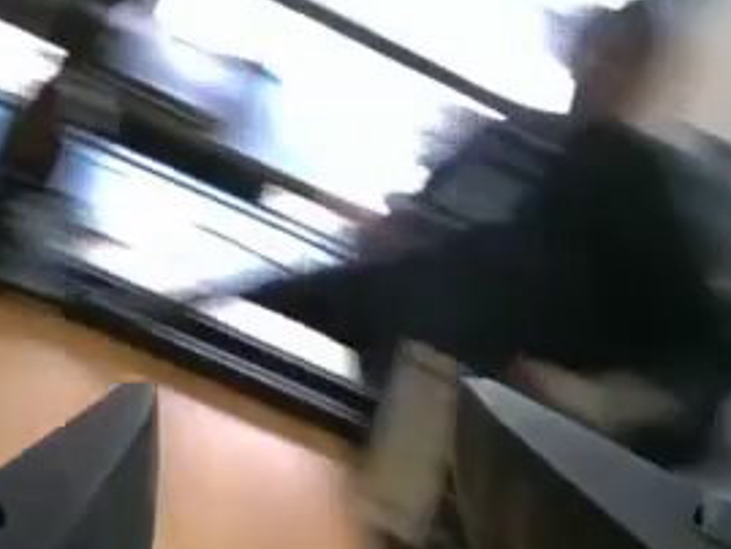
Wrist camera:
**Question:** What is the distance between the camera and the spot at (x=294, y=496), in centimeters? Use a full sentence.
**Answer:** From the viewpoint of this photo, the spot at (x=294, y=496) is 69.7 centimeters away.

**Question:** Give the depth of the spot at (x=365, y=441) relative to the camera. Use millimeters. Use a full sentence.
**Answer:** The camera is separated from the spot at (x=365, y=441) by 807 millimeters.

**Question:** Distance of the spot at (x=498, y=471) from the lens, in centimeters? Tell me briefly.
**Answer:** The depth of the spot at (x=498, y=471) is 8.8 centimeters.

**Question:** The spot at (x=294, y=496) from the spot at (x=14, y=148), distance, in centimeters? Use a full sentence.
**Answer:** The segment joining the spot at (x=294, y=496) and the spot at (x=14, y=148) has a length of 35.6 centimeters.

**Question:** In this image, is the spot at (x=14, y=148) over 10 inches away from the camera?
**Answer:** yes

